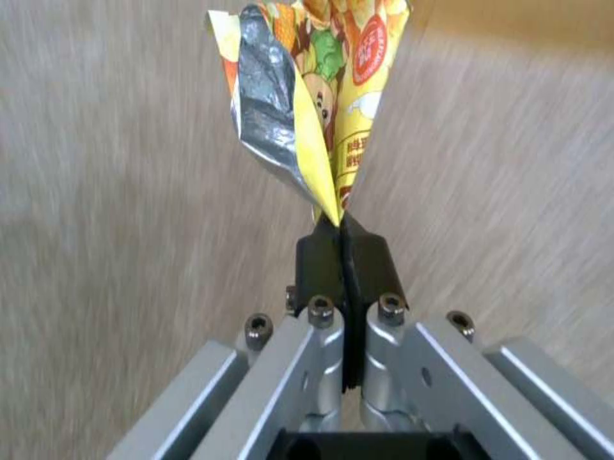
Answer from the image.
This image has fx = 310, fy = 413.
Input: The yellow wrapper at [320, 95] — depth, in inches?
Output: 5
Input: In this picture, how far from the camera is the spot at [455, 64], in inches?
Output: 12
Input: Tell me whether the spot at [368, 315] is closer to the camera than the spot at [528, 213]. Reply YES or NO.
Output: YES.
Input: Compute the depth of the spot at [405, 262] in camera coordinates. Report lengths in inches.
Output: 9
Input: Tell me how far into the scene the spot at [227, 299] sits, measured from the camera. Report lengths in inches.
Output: 8
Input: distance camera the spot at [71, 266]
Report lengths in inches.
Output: 8
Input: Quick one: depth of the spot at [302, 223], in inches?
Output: 9
